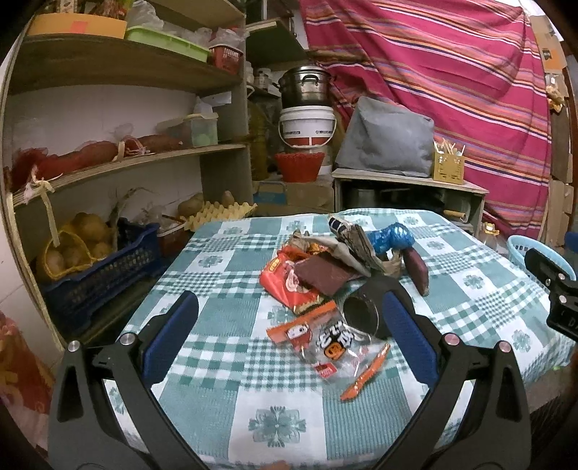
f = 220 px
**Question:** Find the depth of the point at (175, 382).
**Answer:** 17.1 cm.

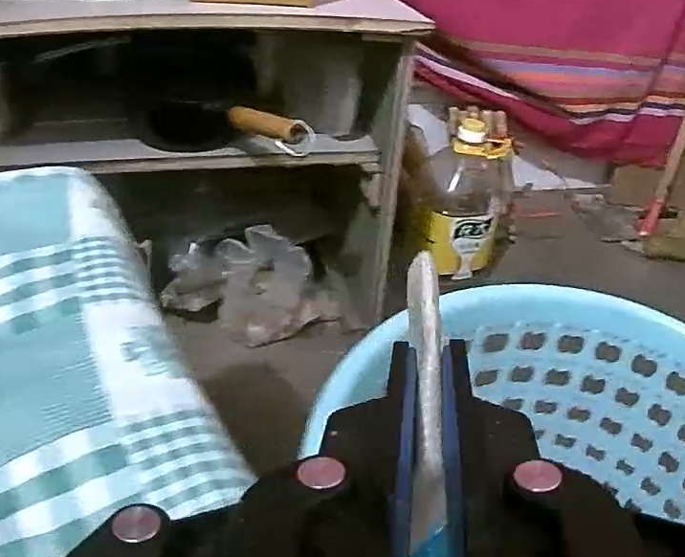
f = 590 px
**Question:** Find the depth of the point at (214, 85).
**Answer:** 75.9 cm.

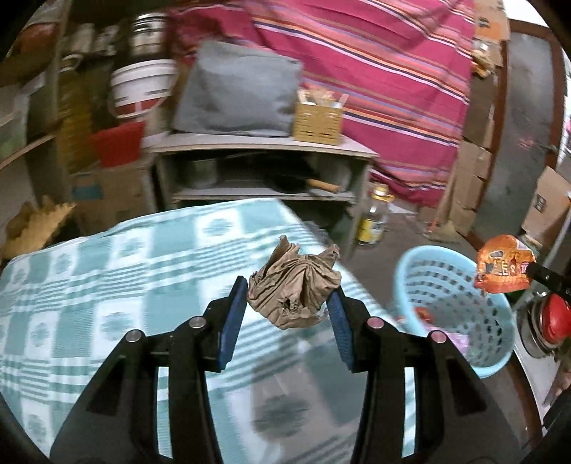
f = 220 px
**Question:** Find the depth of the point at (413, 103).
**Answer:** 93.7 cm.

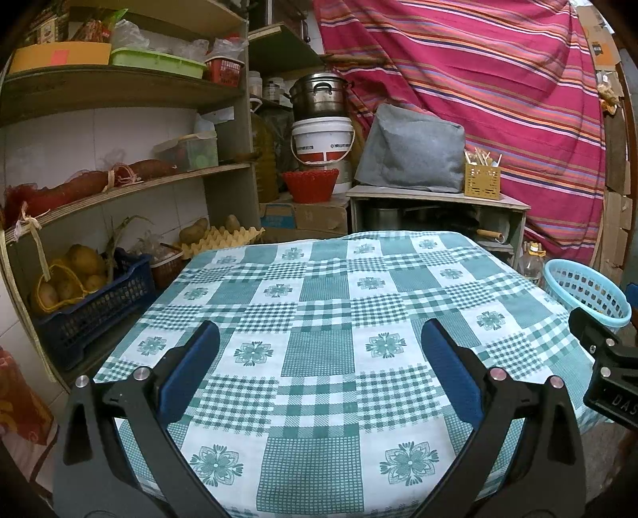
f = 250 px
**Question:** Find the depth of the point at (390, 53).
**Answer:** 94.2 cm.

